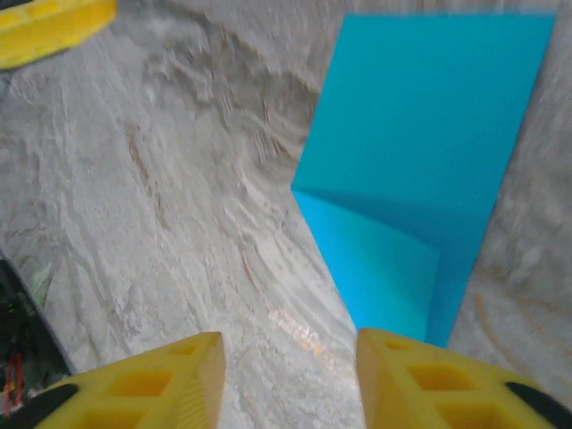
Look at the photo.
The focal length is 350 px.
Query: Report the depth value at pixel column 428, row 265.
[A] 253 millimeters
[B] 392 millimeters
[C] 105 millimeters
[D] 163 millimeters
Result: D
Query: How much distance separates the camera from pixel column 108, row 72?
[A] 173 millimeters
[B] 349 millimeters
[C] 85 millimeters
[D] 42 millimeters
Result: B
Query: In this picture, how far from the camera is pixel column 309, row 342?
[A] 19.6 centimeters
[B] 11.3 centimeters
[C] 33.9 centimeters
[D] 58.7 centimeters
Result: A
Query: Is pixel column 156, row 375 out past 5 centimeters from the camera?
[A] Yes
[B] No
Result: A
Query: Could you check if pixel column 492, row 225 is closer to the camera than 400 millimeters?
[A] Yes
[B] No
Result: A
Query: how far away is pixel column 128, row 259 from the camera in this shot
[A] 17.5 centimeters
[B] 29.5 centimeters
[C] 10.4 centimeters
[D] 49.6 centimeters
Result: B
